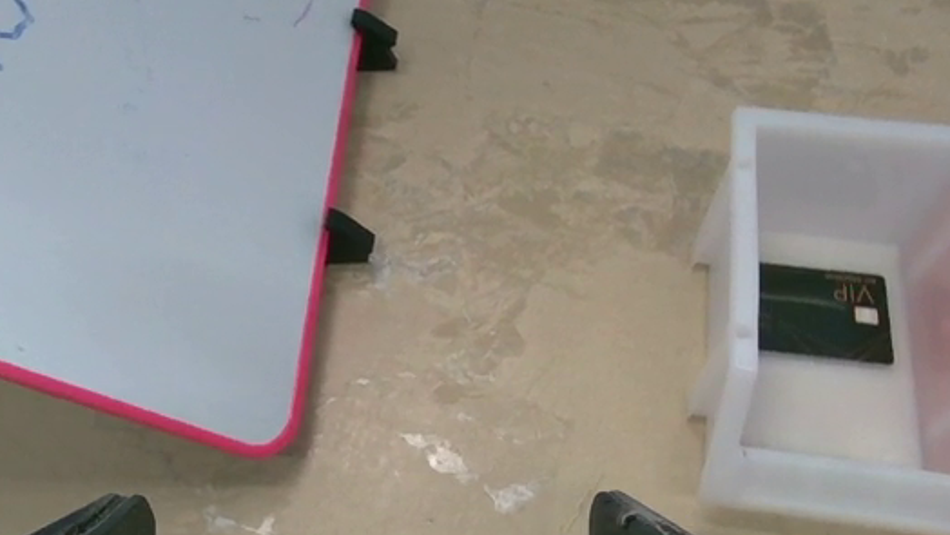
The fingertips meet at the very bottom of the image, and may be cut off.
With 8.7 centimetres more along my pointing direction, would I still be short of the black credit card?
Yes
Does reaching the black credit card mean moving the hand left or right?
Right
Which way is the white bin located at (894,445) from the fingertips, left or right, and how far? (in cm)
23.9 centimetres right
Looking down the gripper's axis, how far ahead of the tips is the white bin? (in cm)
14.3 centimetres
